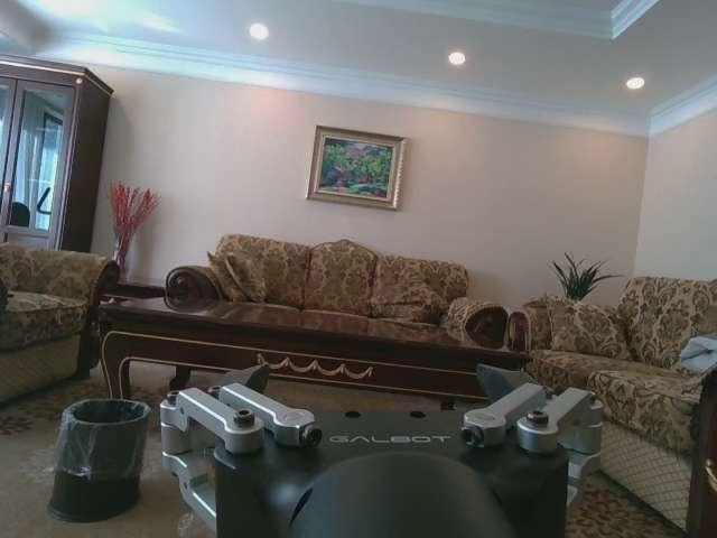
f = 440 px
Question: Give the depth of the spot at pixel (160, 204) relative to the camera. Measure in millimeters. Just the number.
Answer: 3746

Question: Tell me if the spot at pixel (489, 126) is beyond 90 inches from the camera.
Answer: Yes

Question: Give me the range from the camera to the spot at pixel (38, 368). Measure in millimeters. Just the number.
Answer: 1952

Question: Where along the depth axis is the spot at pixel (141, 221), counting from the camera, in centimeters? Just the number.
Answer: 365.0

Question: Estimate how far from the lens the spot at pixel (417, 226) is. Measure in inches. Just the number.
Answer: 150.2

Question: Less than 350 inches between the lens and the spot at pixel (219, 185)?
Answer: Yes

